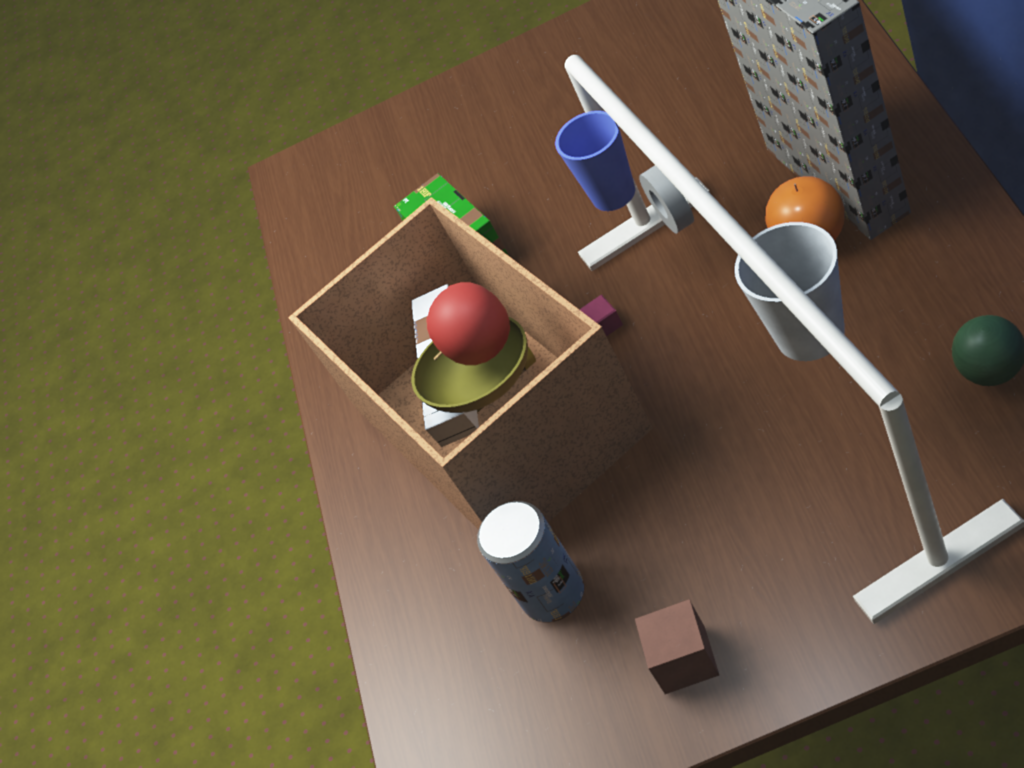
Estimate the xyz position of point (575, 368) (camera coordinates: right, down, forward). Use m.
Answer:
(0.060, -0.015, 1.458)

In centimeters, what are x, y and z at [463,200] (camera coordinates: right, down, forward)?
(-5.6, -21.1, 176.9)

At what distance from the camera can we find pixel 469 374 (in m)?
1.563

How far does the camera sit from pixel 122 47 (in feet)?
11.785

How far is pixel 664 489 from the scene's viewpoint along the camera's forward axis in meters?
1.524

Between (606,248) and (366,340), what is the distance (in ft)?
0.950

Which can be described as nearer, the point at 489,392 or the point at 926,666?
the point at 926,666

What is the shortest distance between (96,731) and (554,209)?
1182 millimetres

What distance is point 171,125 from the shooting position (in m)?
3.328

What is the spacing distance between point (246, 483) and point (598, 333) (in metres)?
1.292

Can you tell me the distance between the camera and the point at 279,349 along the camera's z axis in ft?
9.117

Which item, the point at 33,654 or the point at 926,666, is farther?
the point at 33,654

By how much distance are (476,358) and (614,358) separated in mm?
136

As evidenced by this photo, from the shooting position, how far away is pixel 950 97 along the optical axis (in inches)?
84.74

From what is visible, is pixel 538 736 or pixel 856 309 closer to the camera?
pixel 538 736

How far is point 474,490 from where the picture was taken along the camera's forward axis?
1461 mm

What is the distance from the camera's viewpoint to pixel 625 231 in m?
1.739
